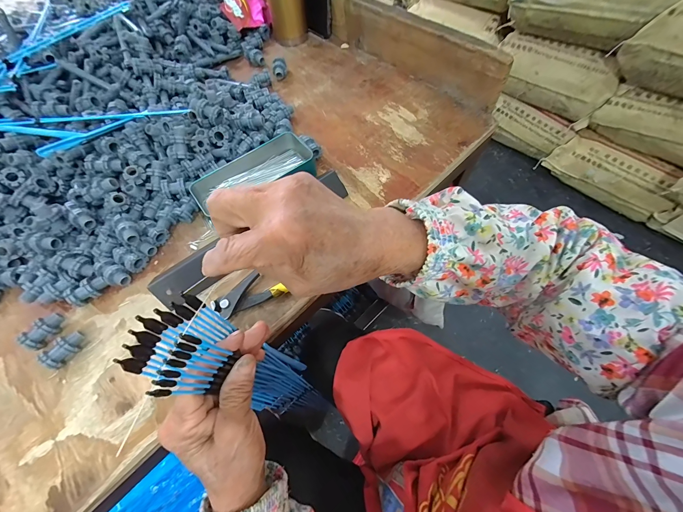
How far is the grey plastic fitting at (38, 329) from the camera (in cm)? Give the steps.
Edge pixels: (25, 347), (61, 314)
Physical span ≈ 5.1 cm
Span in the image = √((61 − 25)² + (347 − 314)²) = 49 px
Focal length ≈ 290 px
Distance from the camera = focal length × physical span / span in the image = 290 × 5.1 / 49 = 30.2 cm
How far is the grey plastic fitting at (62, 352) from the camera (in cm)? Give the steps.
Edge pixels: (44, 365), (82, 333)
Physical span ≈ 5.1 cm
Span in the image = √((82 − 44)² + (365 − 333)²) = 50 px
Distance from the camera = focal length × physical span / span in the image = 290 × 5.1 / 50 = 29.6 cm
